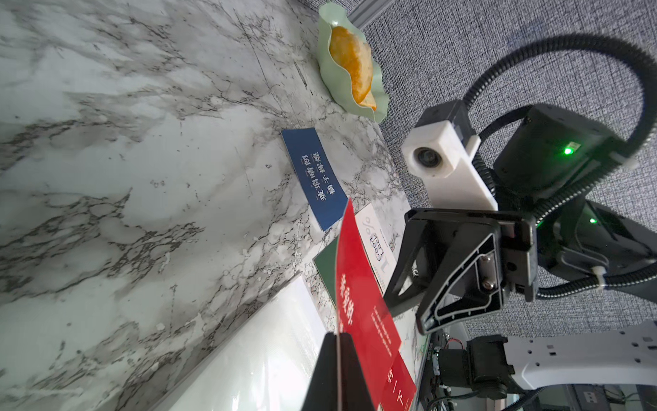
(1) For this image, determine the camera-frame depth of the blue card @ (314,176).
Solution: approx. 35.4 centimeters
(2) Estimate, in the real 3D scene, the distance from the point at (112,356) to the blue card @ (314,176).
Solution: approx. 26.8 centimeters
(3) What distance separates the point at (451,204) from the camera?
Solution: approx. 18.4 centimeters
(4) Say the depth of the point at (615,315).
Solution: approx. 55.8 centimeters
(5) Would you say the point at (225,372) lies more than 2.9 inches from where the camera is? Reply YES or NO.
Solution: YES
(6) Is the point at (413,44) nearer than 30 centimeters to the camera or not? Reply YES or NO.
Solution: NO
